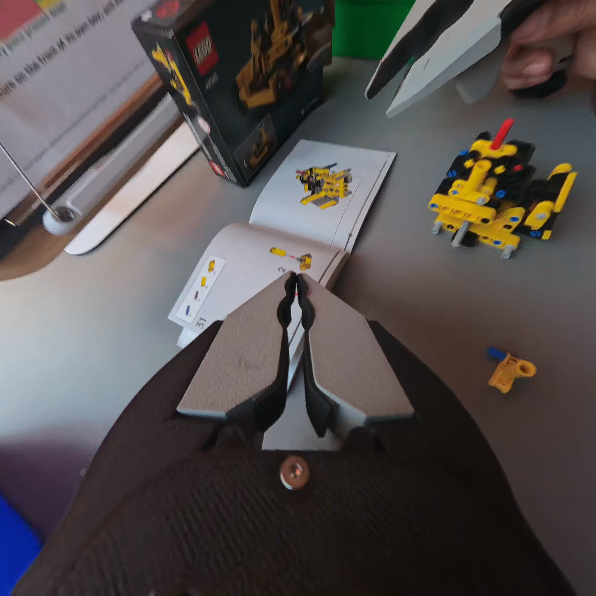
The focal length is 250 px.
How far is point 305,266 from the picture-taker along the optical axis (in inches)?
6.94

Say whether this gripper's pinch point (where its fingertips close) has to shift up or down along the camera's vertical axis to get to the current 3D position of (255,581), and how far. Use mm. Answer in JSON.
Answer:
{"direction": "down", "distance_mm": 58}

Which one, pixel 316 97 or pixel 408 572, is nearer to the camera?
pixel 408 572

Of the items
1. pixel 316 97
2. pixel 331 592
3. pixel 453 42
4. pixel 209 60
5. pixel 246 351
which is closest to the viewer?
pixel 331 592

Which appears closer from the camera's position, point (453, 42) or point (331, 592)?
point (331, 592)

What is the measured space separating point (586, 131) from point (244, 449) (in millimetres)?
331

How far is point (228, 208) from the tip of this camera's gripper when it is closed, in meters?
0.143

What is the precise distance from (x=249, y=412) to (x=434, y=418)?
48mm

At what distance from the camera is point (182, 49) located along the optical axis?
153 millimetres

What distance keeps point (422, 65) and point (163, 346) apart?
0.881 ft

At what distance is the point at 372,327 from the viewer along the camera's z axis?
0.304 ft

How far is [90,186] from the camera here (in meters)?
0.182

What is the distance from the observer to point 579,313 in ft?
0.507

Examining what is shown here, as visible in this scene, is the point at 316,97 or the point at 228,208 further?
the point at 316,97

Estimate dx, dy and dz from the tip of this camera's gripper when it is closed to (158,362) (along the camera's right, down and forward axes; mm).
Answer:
(-111, 66, 48)

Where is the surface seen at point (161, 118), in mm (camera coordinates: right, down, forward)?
(-111, -146, 203)

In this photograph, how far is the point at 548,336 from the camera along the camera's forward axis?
6.04 inches

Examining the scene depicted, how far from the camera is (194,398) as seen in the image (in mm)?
68

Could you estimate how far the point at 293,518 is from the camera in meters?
0.044

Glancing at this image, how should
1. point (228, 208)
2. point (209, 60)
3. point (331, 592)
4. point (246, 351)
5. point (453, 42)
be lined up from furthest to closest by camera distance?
point (228, 208) → point (209, 60) → point (453, 42) → point (246, 351) → point (331, 592)

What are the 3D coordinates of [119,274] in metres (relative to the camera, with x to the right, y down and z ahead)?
(-0.175, -0.023, 0.246)

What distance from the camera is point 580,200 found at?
182 millimetres

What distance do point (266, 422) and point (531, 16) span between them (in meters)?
0.255

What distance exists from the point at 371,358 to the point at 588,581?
0.158m

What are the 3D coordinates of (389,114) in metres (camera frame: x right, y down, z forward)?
(0.065, -0.130, 0.177)

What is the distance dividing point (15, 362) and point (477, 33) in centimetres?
42.2

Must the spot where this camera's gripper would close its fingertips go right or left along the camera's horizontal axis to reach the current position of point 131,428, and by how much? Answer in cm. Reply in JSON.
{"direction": "left", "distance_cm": 4.0}
